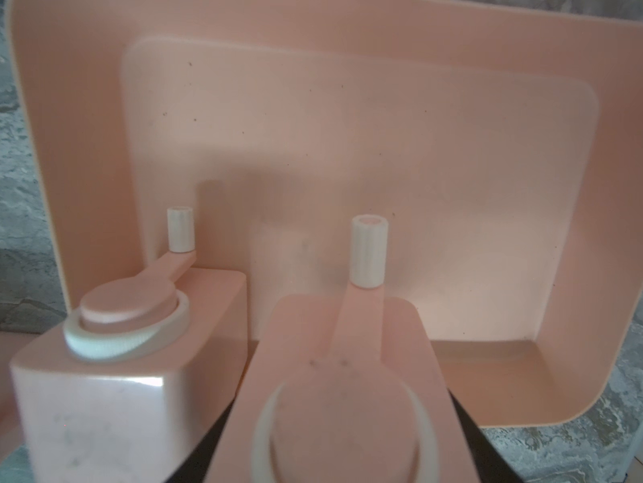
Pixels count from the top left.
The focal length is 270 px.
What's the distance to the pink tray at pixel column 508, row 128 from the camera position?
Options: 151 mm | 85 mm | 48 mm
151 mm
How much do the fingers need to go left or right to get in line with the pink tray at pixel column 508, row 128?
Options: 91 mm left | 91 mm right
91 mm right
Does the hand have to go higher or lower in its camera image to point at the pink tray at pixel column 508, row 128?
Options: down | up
up
